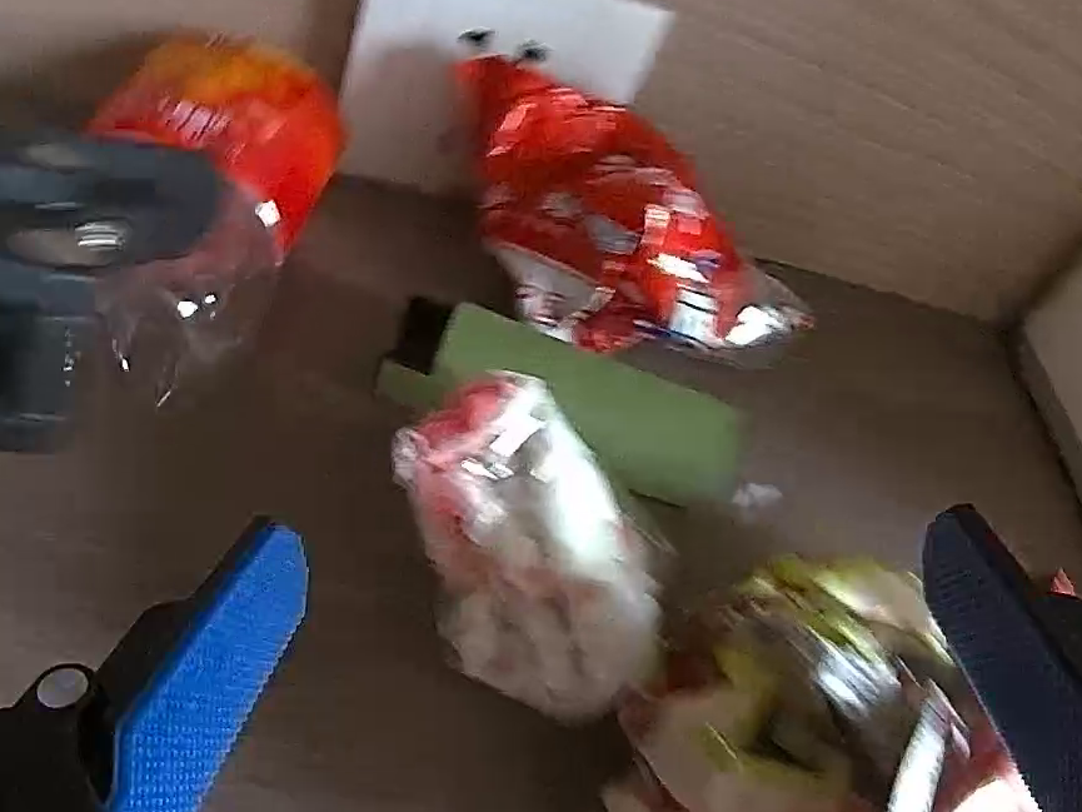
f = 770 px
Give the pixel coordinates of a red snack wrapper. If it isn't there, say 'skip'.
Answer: (604, 230)
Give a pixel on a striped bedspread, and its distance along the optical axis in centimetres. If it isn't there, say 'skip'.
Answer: skip
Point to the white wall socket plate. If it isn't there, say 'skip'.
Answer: (417, 18)
